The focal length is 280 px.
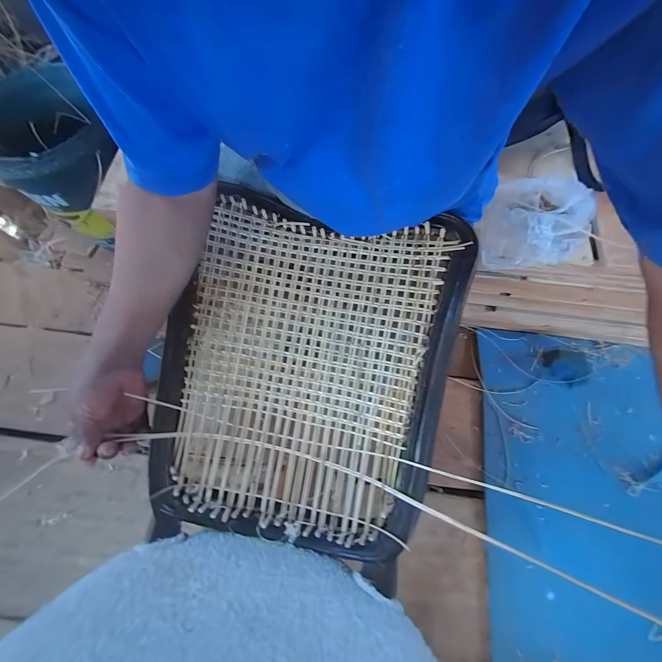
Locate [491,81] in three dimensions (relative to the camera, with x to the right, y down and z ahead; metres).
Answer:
(0.097, -0.151, 0.168)

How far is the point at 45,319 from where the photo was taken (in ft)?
2.64

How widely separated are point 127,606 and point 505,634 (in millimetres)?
668

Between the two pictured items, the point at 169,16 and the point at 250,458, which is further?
the point at 250,458

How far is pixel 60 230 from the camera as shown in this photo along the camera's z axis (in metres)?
0.82

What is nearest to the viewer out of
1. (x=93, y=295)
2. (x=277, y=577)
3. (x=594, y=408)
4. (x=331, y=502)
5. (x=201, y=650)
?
(x=201, y=650)

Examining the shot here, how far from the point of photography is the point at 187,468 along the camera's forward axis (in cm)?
37.3

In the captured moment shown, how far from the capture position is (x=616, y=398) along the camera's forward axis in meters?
0.69

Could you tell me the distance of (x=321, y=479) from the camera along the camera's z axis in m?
0.38

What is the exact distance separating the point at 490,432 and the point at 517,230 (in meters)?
0.45

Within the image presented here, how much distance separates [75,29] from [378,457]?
468 mm

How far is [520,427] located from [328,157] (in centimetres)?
71.2

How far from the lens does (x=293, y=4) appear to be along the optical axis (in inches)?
6.72

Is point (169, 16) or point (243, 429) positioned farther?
point (243, 429)

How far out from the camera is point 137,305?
0.32 metres

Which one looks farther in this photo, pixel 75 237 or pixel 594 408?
pixel 75 237

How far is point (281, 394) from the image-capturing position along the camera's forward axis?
1.286ft

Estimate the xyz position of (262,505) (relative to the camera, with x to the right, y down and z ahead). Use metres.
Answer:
(-0.095, 0.243, 0.388)

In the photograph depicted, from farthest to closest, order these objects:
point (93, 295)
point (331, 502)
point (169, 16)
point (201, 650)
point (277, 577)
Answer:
point (93, 295)
point (331, 502)
point (277, 577)
point (201, 650)
point (169, 16)

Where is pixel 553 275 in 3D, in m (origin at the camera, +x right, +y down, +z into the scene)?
(0.406, -0.101, 0.509)

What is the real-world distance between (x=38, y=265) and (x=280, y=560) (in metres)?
1.24

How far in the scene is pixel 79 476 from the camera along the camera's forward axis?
61.4 centimetres

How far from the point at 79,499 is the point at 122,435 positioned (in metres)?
0.44
